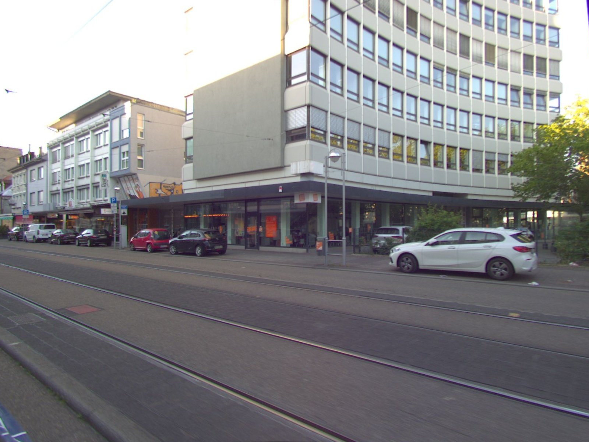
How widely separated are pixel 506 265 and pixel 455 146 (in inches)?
927

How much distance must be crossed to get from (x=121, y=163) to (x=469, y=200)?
31.0 meters

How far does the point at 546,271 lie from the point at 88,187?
41.0 metres

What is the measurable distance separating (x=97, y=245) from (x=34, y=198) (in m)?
31.5

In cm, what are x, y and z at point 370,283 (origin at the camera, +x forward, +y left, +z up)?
(1029, -210, -168)

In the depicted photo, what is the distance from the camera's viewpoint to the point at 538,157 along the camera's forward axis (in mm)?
24995

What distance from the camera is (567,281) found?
10.2 m

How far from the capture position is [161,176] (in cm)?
3520

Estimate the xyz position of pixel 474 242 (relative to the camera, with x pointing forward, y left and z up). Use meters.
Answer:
(11.68, -5.59, -0.64)

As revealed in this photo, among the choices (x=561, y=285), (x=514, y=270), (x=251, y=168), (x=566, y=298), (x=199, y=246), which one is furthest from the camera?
(x=251, y=168)

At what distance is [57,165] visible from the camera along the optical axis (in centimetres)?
4588

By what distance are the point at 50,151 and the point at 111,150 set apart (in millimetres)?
18674

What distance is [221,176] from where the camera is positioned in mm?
24513

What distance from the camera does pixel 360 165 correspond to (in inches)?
945

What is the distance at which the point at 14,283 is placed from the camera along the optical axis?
30.1 feet

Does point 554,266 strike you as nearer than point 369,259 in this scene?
Yes

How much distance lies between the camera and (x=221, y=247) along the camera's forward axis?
19505 millimetres

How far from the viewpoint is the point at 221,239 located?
19789mm

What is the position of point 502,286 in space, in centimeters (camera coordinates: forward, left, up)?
(988, -546, -166)

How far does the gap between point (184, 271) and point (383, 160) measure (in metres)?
18.1

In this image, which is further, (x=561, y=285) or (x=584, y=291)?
(x=561, y=285)

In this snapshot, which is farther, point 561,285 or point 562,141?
point 562,141

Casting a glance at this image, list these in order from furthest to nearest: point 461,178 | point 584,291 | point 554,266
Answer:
point 461,178 → point 554,266 → point 584,291
